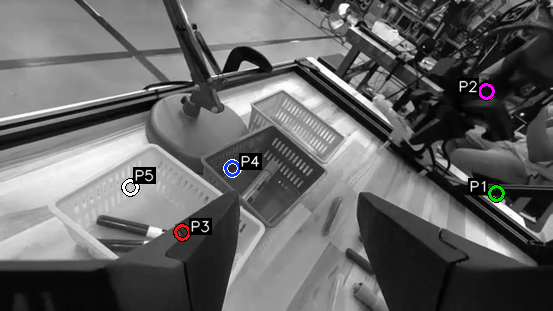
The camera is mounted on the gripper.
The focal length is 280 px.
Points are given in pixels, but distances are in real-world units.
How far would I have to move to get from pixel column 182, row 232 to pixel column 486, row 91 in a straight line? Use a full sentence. The Euclidean distance from pixel column 182, row 232 to pixel column 486, row 91 measures 51.8 cm.
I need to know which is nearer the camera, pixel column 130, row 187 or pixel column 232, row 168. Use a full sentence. Comparing how far pixel column 130, row 187 and pixel column 232, row 168 are from the camera, the nearer is pixel column 130, row 187.
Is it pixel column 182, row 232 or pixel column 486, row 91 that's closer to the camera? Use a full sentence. Between pixel column 182, row 232 and pixel column 486, row 91, the one that comes first in depth is pixel column 182, row 232.
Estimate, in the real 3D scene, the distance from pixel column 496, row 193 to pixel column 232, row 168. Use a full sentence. The segment joining pixel column 496, row 193 and pixel column 232, row 168 has a length of 59.3 cm.
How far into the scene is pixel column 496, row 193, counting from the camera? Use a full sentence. From the viewpoint of this photo, pixel column 496, row 193 is 61.4 cm away.
